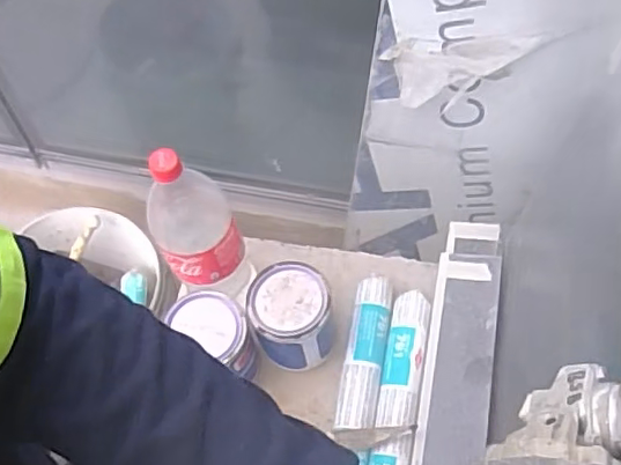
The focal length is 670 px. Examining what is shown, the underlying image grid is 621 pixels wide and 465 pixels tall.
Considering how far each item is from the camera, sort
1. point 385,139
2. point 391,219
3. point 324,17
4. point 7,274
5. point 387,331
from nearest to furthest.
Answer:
1. point 7,274
2. point 387,331
3. point 385,139
4. point 391,219
5. point 324,17

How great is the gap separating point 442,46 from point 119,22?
100.6 cm

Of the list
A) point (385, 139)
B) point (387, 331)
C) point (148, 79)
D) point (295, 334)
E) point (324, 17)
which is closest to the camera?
point (295, 334)

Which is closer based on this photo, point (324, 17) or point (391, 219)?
point (391, 219)

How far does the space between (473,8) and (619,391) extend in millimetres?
598

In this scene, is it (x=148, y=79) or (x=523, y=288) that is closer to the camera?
(x=523, y=288)

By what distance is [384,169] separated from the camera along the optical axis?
1.086 metres

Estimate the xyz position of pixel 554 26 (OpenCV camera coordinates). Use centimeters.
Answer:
(28.6, -23.9, 83.6)

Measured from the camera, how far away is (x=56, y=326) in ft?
1.035

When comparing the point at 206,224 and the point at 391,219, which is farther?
the point at 391,219

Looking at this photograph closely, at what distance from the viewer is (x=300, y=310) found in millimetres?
782

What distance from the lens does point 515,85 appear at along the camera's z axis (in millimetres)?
908

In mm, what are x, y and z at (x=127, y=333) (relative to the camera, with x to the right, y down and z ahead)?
(-92, 51, 334)

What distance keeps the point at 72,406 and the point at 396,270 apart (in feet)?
2.153

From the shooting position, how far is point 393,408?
2.601 feet

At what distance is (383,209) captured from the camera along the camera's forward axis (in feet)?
3.811

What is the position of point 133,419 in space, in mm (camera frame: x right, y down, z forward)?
(-87, 92, 321)

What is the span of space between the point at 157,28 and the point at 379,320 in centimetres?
99.4

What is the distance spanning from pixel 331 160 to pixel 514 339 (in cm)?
82.3

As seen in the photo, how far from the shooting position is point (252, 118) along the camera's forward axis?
1585 millimetres

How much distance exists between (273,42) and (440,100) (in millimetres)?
611

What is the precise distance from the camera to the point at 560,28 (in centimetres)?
83.5

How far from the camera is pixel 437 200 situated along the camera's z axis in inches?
43.84
